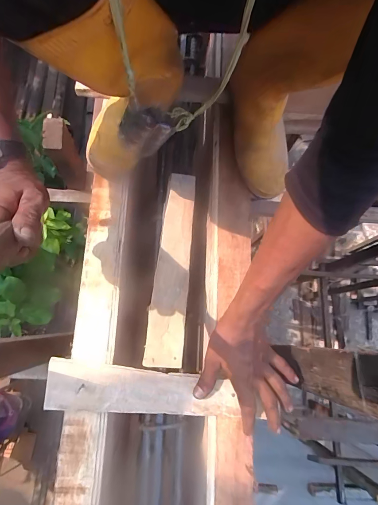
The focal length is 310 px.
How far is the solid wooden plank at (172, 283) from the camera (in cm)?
54.4
